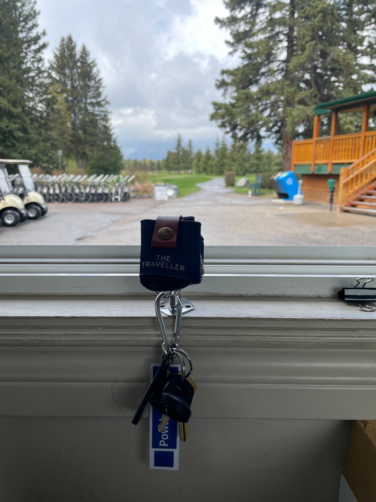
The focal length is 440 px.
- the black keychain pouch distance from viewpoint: 40 cm
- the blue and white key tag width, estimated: 3 cm
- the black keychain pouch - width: 6 cm
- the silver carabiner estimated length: 6 cm
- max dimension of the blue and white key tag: 11 cm
